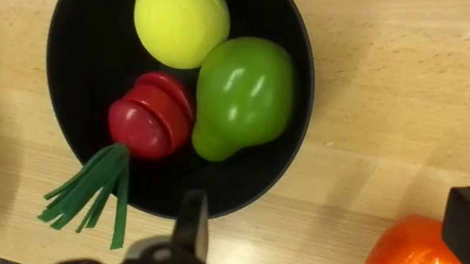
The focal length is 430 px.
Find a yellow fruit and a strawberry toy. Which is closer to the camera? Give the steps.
Yellow fruit: pixel (182, 16), depth ≈ 25.5 cm
Strawberry toy: pixel (150, 116), depth ≈ 28.4 cm
Comparison: 25.5 < 28.4
Closer to the camera: yellow fruit
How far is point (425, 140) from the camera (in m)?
0.299
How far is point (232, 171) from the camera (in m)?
0.303
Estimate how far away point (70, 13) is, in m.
0.274
